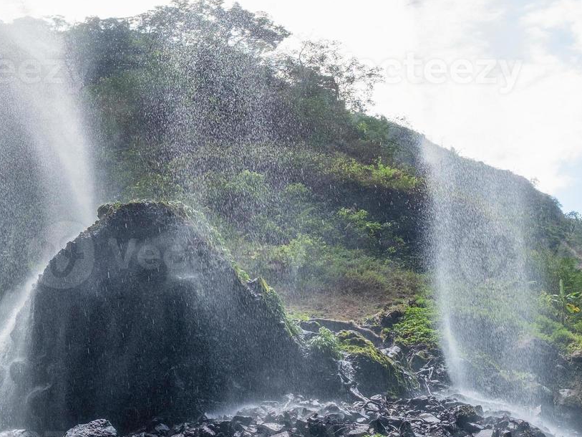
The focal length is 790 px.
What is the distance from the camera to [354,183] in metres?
39.6

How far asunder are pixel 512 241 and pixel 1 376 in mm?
34094

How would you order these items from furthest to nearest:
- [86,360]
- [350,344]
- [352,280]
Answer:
1. [352,280]
2. [350,344]
3. [86,360]

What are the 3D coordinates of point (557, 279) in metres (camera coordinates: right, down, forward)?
(13.19, 3.10, 41.41)

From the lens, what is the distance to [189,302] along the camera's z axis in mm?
14268

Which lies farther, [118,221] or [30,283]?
[30,283]

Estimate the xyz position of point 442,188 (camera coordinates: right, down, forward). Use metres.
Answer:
(7.83, -1.59, 43.22)

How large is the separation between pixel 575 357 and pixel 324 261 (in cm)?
1278

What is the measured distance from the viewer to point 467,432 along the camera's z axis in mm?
13939

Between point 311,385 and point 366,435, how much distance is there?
5.02 metres

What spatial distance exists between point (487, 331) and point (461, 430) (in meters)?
17.1

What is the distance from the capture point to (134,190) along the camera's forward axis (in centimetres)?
3620

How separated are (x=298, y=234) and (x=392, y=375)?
17.7 metres

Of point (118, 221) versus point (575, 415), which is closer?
point (118, 221)

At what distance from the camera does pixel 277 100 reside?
4520 cm

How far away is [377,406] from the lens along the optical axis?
15465mm

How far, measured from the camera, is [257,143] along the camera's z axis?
137 feet

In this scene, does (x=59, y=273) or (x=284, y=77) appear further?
(x=284, y=77)

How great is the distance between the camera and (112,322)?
46.2 ft

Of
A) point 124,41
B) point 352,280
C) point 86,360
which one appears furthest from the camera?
point 124,41

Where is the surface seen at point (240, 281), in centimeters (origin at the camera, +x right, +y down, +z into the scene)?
(-106, 125, 1541)

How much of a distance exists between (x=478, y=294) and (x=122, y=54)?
22.8 meters

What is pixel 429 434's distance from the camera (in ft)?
43.2
